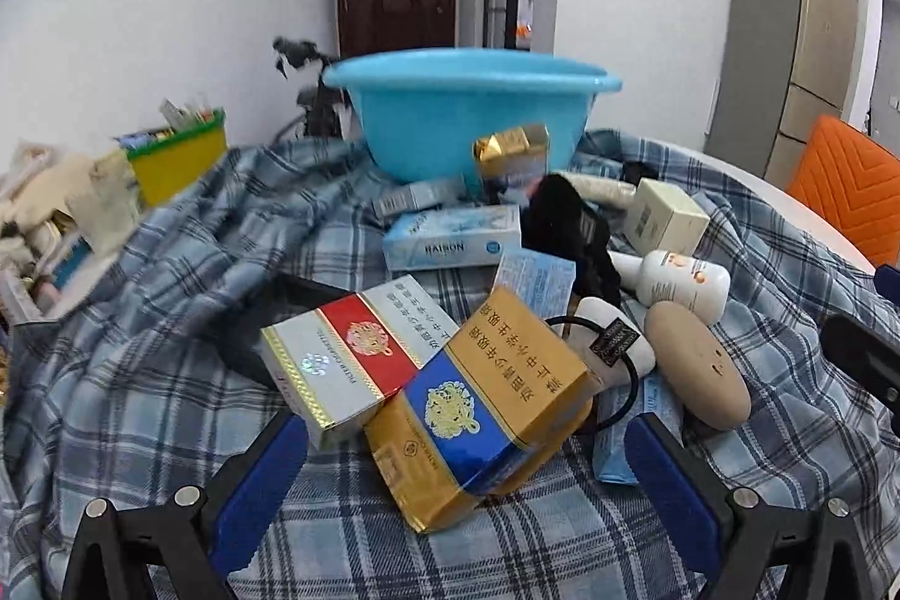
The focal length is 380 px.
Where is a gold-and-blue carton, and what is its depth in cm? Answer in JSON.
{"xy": [496, 404], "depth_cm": 12.5}
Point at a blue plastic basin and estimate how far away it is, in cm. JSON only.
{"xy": [423, 106], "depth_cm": 26.8}
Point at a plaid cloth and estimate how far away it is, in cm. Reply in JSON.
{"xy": [561, 587], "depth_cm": 11.3}
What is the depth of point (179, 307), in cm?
19.1
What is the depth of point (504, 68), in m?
0.444
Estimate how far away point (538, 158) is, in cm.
26.2
